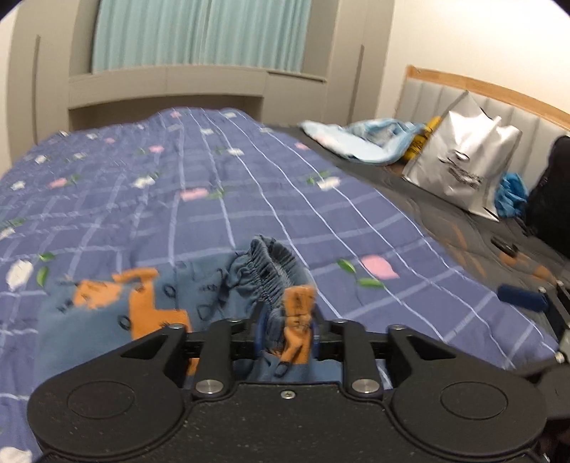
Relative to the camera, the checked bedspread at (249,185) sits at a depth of 44 cm.
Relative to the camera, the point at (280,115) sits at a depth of 177 cm.
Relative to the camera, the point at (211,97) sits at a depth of 157 cm.
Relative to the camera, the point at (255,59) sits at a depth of 182 cm.
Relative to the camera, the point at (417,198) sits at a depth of 65 cm.
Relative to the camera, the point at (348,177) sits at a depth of 50 cm.
